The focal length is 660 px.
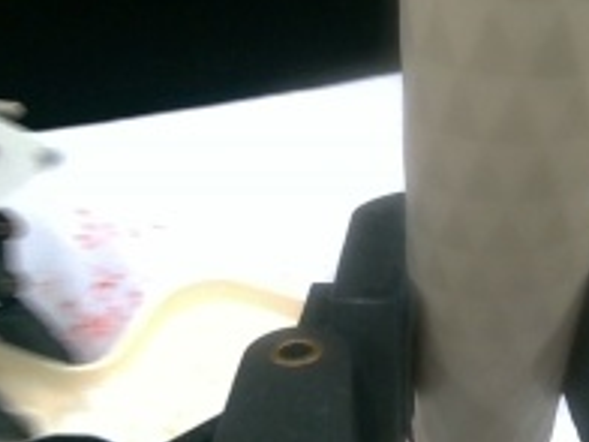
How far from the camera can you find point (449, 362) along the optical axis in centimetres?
8.3

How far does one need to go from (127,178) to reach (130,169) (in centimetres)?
1.0

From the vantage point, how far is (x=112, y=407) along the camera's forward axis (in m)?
0.296

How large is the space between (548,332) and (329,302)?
0.028 meters

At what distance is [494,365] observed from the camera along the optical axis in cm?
8.0

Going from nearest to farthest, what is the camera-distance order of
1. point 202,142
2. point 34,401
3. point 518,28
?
point 518,28, point 34,401, point 202,142

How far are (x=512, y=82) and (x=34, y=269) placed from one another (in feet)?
1.125

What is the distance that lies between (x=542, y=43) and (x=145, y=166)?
0.407 m

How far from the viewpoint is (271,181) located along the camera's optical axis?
440 mm

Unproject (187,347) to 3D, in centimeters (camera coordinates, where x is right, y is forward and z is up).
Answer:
(-4.8, 32.3, -6.0)

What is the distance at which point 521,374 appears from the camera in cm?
8.1

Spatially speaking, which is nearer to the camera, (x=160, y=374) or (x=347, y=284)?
(x=347, y=284)

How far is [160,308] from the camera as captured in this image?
1.093ft

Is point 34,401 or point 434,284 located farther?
point 34,401

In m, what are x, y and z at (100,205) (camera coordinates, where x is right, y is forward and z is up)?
(-0.109, 0.409, 0.009)

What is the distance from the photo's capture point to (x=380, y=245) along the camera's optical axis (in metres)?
0.089

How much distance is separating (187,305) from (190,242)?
0.175ft

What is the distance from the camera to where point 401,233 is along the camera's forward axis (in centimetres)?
9.3

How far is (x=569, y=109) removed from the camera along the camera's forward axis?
6.0 centimetres

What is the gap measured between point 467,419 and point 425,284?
0.022 metres

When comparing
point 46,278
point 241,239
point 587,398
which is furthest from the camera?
point 241,239

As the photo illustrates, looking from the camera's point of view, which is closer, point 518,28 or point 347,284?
point 518,28

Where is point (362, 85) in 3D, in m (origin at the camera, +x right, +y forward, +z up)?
(0.060, 0.564, 0.116)
